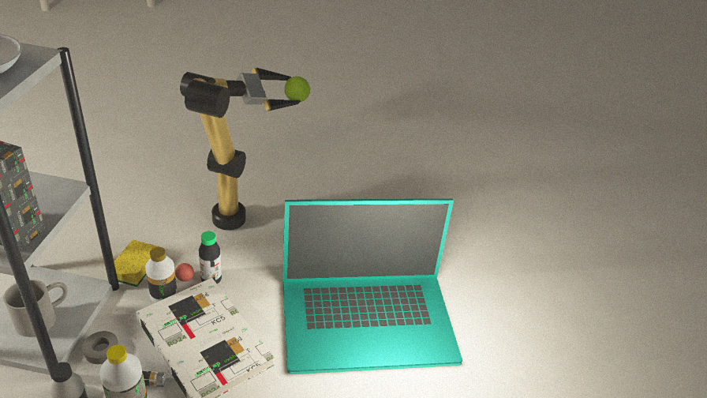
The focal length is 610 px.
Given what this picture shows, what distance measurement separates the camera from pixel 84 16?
7.542 feet

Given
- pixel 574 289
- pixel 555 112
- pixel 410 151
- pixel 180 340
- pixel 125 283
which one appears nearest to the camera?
pixel 180 340

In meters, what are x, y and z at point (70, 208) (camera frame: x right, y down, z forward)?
(-0.495, 0.016, 1.073)

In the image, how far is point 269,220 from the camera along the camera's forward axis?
1.520 m

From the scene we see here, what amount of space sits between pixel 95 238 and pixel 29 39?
108.7 cm

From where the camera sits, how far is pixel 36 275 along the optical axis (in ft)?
4.232

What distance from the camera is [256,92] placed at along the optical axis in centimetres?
162.1

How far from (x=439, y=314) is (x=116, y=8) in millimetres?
1820

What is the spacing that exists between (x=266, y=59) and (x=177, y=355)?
1282 millimetres

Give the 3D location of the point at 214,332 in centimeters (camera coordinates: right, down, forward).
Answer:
(-27.5, 26.4, 121.2)

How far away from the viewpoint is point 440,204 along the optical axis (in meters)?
1.289

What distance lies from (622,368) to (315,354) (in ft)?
2.093

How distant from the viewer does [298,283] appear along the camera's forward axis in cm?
135.4

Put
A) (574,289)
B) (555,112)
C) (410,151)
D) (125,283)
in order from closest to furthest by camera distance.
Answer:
1. (125,283)
2. (574,289)
3. (410,151)
4. (555,112)

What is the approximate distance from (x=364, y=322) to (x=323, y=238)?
7.71 inches

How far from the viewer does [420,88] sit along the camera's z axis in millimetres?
2120

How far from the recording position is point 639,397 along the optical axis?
122.2 centimetres

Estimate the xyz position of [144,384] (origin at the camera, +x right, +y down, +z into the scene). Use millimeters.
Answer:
(-365, 324, 1070)

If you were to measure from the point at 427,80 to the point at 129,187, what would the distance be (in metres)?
1.100

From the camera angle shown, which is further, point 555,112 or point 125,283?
point 555,112

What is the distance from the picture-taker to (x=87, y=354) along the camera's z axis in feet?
3.788

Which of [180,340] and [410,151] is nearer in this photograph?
[180,340]
